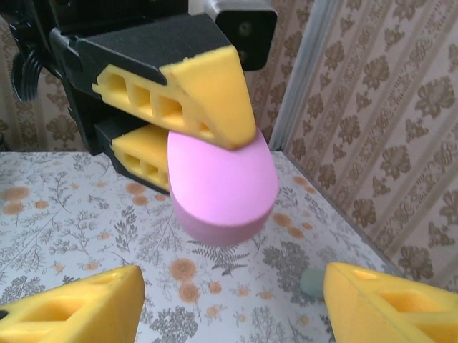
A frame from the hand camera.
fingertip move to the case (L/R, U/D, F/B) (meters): left: 0.004, up: 0.026, forward: 0.016
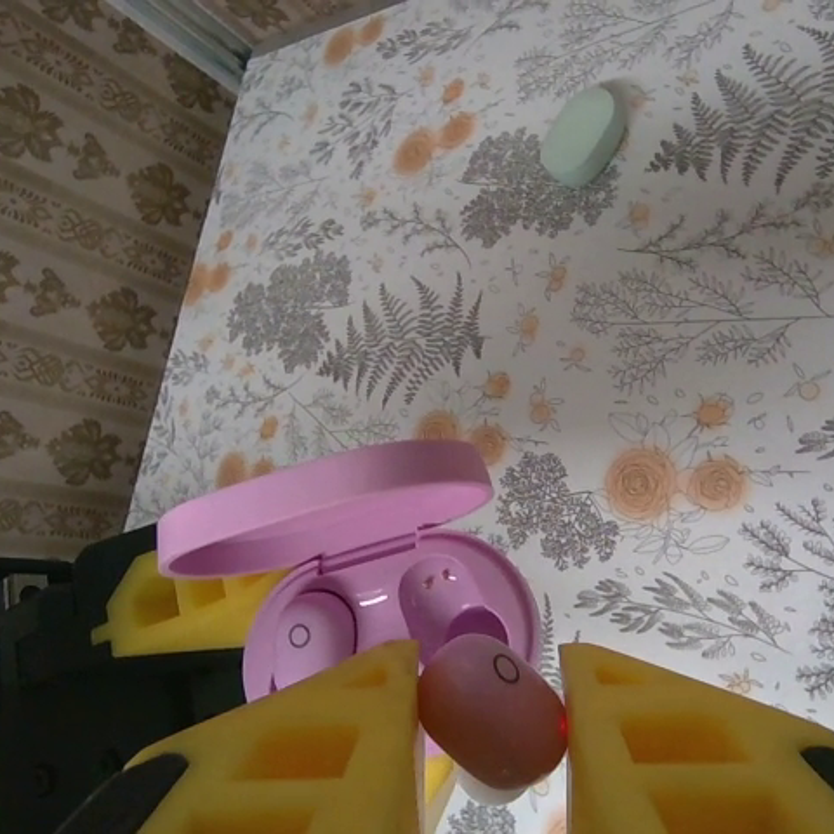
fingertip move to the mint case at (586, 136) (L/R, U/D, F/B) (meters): right: 0.066, up: 0.052, forward: 0.381
